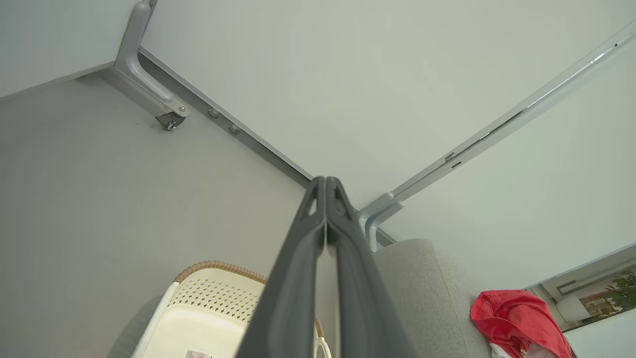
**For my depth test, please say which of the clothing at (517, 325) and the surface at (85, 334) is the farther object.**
The clothing at (517, 325)

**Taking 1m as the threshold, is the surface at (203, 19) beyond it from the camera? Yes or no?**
No

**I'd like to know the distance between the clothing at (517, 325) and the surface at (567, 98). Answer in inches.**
27.0in

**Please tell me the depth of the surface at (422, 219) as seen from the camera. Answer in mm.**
1027mm

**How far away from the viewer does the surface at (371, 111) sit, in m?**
0.770m

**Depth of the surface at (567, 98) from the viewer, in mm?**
698mm

